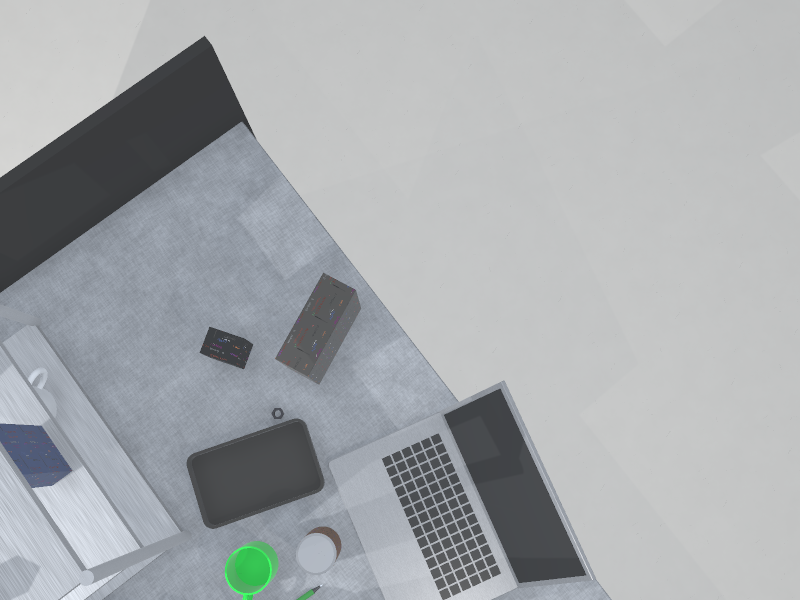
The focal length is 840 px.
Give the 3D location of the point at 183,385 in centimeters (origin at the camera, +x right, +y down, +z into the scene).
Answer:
(-39.3, 15.5, 153.2)

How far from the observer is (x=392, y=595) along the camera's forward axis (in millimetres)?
1459

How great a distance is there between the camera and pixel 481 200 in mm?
2221

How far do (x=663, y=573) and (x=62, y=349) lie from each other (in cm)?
148.0

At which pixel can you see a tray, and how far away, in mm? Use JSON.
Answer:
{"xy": [255, 473], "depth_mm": 1503}

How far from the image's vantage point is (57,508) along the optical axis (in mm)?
1253

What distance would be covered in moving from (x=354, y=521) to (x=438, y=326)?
2.550 ft

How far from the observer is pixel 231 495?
1496mm

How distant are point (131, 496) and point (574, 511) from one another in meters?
1.101

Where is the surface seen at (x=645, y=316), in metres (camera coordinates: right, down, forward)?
(0.631, 0.042, 2.169)

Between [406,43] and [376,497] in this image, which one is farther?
[406,43]

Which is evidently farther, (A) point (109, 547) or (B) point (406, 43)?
(B) point (406, 43)

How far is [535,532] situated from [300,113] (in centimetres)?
134.0

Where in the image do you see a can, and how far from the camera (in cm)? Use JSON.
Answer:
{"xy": [318, 550], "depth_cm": 136.5}

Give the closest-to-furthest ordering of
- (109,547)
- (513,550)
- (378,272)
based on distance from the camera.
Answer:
(109,547)
(513,550)
(378,272)

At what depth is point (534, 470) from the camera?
133.5 centimetres

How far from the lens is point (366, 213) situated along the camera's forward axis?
2.216 m

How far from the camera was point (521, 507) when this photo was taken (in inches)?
54.69

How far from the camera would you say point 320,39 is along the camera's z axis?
2298mm
